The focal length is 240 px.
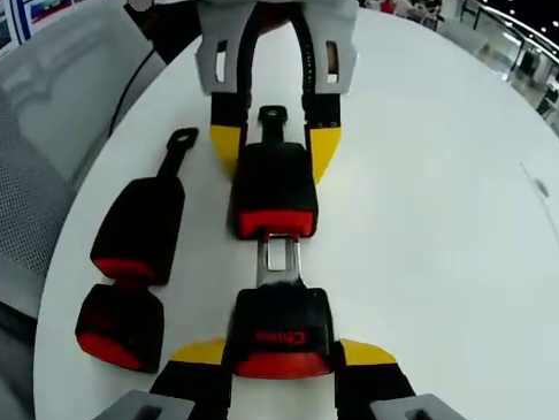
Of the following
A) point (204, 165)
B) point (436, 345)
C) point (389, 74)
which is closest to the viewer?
point (436, 345)

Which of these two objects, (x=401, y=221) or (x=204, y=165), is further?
(x=204, y=165)

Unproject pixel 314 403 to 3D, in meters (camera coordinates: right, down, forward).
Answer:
(0.020, 0.107, 0.103)

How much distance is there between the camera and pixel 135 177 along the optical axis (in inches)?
7.73

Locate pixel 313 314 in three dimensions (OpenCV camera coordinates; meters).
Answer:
(0.016, 0.050, 0.108)

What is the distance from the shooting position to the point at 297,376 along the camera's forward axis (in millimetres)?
92

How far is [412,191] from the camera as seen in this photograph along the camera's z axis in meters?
0.192

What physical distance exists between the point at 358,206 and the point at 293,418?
153 millimetres

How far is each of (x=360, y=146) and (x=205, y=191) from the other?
14.9 cm

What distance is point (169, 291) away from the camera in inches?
5.51

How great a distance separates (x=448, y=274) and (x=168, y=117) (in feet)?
1.041

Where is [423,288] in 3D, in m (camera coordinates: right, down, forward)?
(0.101, 0.053, 0.142)

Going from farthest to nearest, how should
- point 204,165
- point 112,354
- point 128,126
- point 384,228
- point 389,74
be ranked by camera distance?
1. point 389,74
2. point 128,126
3. point 204,165
4. point 384,228
5. point 112,354

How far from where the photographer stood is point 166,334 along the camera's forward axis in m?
0.124

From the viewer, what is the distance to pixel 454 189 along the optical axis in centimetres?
19.6

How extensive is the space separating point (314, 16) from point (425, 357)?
22.3 centimetres

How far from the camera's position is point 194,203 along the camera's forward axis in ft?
0.590

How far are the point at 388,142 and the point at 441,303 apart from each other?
0.164 m

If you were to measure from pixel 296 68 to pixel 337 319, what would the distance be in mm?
345

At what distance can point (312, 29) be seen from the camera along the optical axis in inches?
4.68

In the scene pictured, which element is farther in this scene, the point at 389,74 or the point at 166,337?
the point at 389,74

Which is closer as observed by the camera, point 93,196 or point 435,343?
point 435,343

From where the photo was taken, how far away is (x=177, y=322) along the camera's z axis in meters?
0.129
